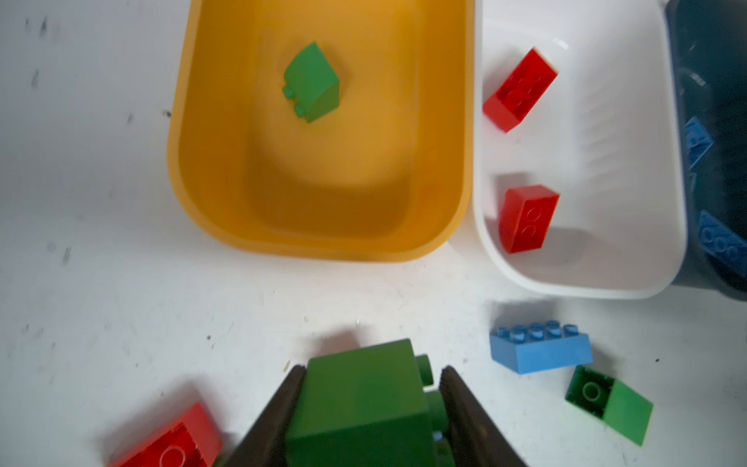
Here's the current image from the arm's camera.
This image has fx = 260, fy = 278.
[request] Given a maximum jaw aperture of 70 millimeters, is the green lego @ (597, 393) too wide to be grasped between the jaws? Format: JSON
[reply] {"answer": false}
[request] In this gripper camera view, is the red lego @ (509, 104) too wide to fit between fingers that open to 10 millimeters? Format: JSON
[reply] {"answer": true}
[request] Using the red lego @ (509, 104) as the anchor, which vertical direction in the image is the mustard yellow plastic tub @ (354, 185)? Answer up or down. Format: JSON
[reply] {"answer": "down"}
[request] Pretend the robot grabs the green lego @ (597, 393) and brings it to the mustard yellow plastic tub @ (354, 185). Does the gripper carry it left or right in the frame? Format: JSON
[reply] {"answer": "left"}
[request] With the red lego @ (509, 104) as the reference, is the mustard yellow plastic tub @ (354, 185) to its left or right in the image? Format: JSON
[reply] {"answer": "left"}
[request] To bring the green lego @ (597, 393) over to the red lego @ (509, 104), does the robot need to move it down or up in the image? Format: JSON
[reply] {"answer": "up"}
